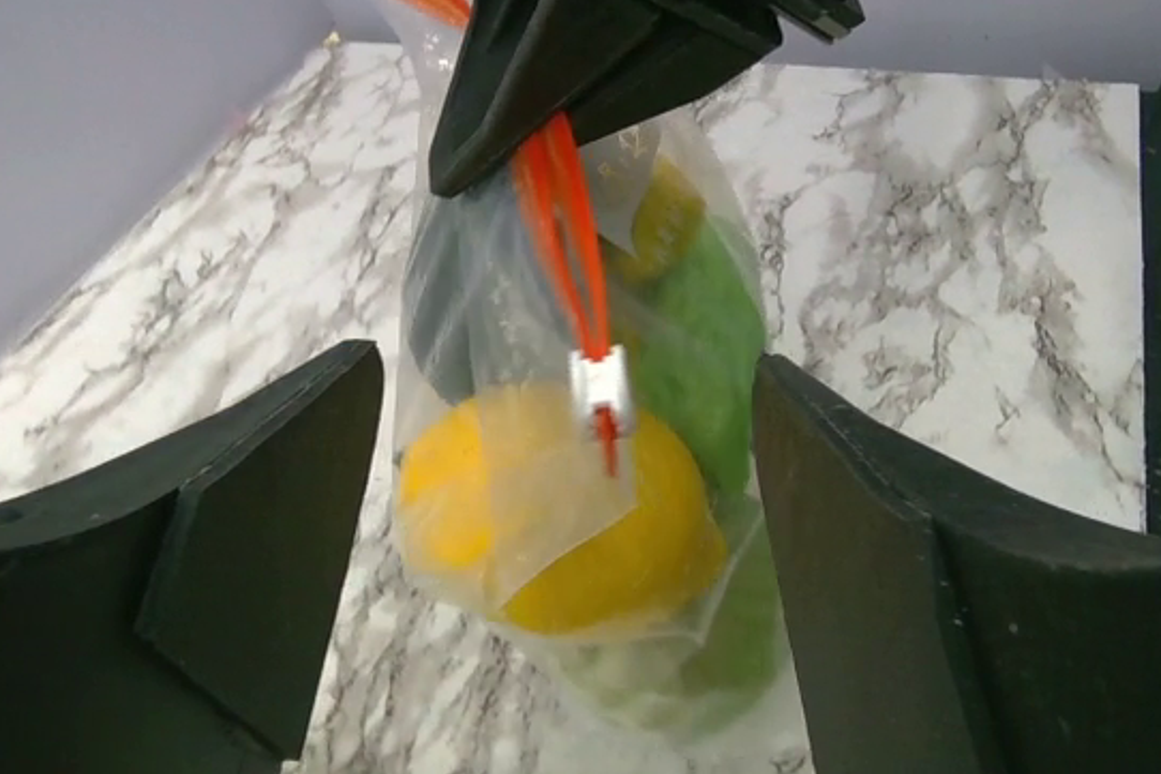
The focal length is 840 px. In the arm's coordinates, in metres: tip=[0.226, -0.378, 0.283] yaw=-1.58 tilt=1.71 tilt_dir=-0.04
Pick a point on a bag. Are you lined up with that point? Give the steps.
Bag: pixel (577, 502)
Going straight down, the gripper lands at: (630, 572)
Gap right in the picture ~ -0.007 m
Gap up in the picture ~ 0.005 m
Picture right, in the arm's axes = (cos(yaw), sin(yaw)) = (cos(-1.58), sin(-1.58)) = (-0.009, -1.000)
Picture up, in the arm's axes = (-sin(yaw), cos(yaw)) = (1.000, -0.009)
Move = gap right * picture right + gap up * picture up = -0.007 * (-0.009, -1.000) + 0.005 * (1.000, -0.009) = (0.005, 0.007) m
Target = tip + move = (0.226, -0.378) + (0.005, 0.007) = (0.231, -0.371) m
Length of the move = sqrt(0.005**2 + 0.007**2) = 0.009 m
Lined up (within 0.02 m)? 0.009 < 0.02, so yes
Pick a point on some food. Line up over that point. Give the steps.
Food: pixel (639, 571)
Going straight down, the gripper lands at: (630, 572)
Gap right in the picture ~ 0.002 m
Gap up in the picture ~ 0.001 m
Picture right, in the arm's axes = (cos(yaw), sin(yaw)) = (cos(-1.58), sin(-1.58)) = (-0.009, -1.000)
Picture up, in the arm's axes = (-sin(yaw), cos(yaw)) = (1.000, -0.009)
Move = gap right * picture right + gap up * picture up = 0.002 * (-0.009, -1.000) + 0.001 * (1.000, -0.009) = (0.001, -0.002) m
Target = tip + move = (0.226, -0.378) + (0.001, -0.002) = (0.227, -0.380) m
Length of the move = sqrt(0.001**2 + (-0.002)**2) = 0.002 m
Lined up before moving (within 0.02 m)? 0.002 < 0.02, so yes
